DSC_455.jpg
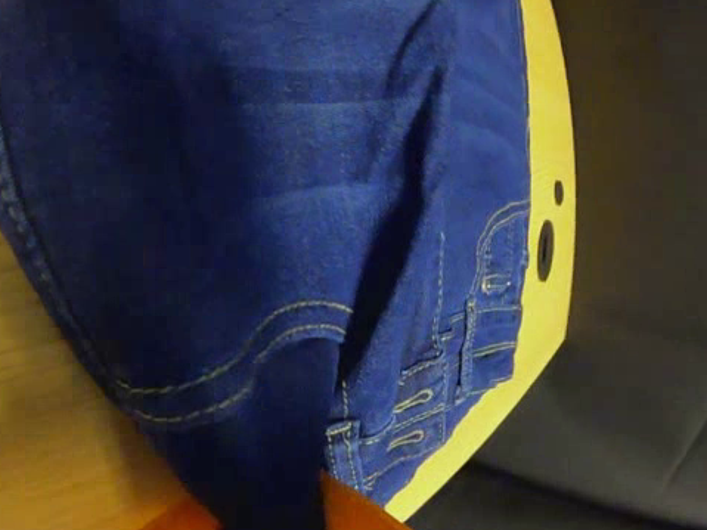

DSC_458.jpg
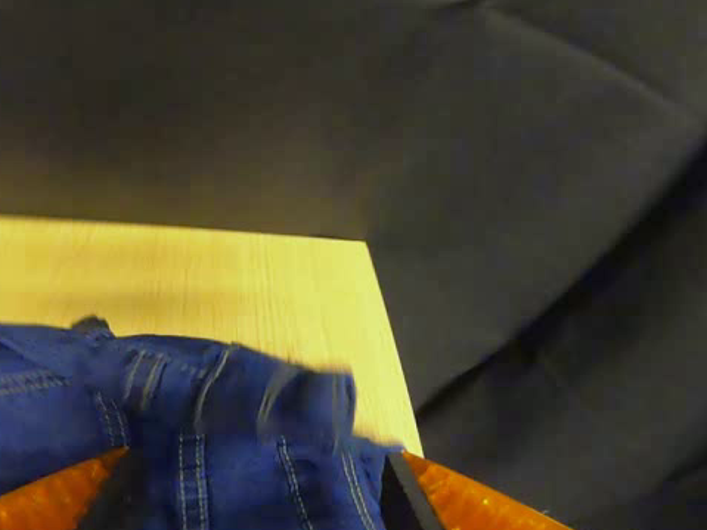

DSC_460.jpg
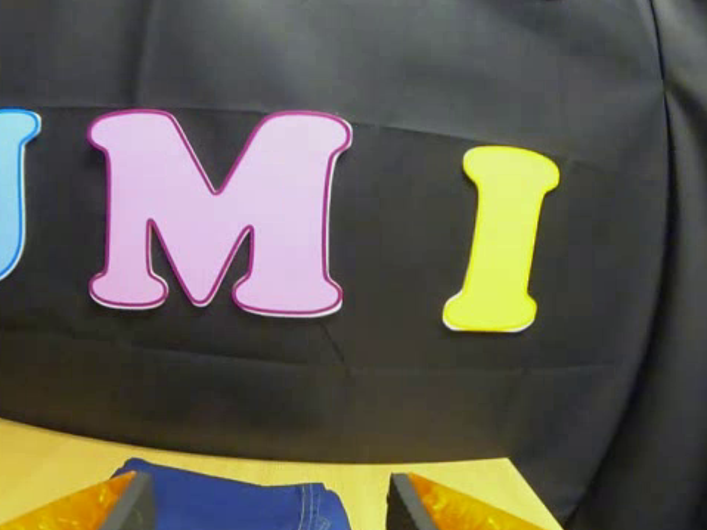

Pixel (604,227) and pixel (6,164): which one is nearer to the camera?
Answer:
pixel (6,164)
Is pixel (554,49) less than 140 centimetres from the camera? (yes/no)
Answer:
yes
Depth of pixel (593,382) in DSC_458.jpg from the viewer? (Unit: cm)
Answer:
53.4 centimetres
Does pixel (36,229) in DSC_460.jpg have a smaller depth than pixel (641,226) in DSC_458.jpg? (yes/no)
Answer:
no
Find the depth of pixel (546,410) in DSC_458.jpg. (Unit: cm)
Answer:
59.1 centimetres
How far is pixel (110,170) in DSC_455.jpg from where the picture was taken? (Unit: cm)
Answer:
8.3 centimetres
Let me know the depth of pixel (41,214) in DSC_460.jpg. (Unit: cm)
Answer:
57.3 centimetres
